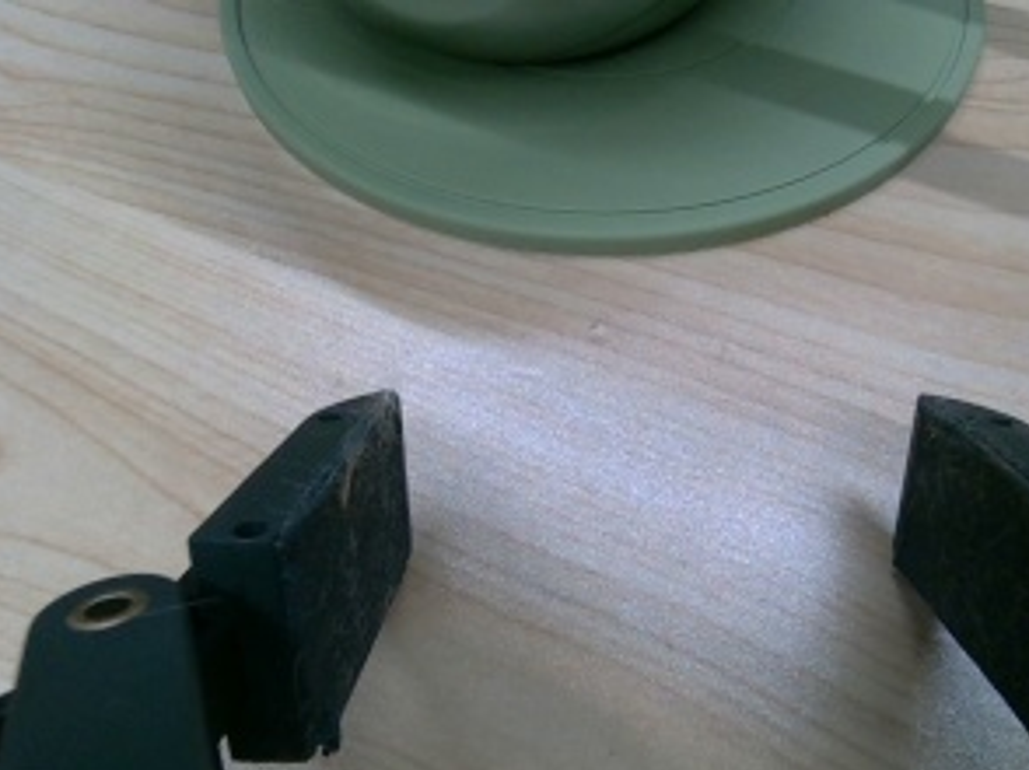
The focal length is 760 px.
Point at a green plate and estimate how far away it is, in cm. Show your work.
Pixel: (680, 145)
Endpoints: (271, 126), (939, 126)
Apparent span = 939 - 271 = 668 px
Physical span ~ 12.5 cm
Distance = focal length * physical span / apparent span = 760 * 12.5 / 668 = 14.2 cm
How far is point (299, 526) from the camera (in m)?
0.066
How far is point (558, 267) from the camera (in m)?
0.129
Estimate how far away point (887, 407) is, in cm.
11.7
